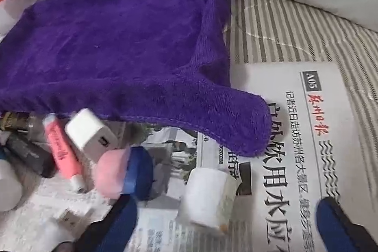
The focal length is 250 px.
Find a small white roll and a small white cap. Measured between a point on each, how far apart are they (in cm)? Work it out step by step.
Small white roll: pixel (207, 200), depth ~ 13.0 cm
Small white cap: pixel (54, 234), depth ~ 11.9 cm
Offset across the image ~ 10.1 cm
Depth offset = 13.0 - 11.9 = 1.1 cm
Total distance = sqrt(offset across the image**2 + depth offset**2) = sqrt(10.1**2 + 1.1**2) = 10.2 cm
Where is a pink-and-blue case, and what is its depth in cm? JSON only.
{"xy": [126, 173], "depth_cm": 14.3}
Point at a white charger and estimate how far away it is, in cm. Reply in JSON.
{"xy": [91, 135], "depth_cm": 15.2}
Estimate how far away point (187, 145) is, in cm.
17.3
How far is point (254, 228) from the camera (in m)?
0.138
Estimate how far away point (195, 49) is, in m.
0.176
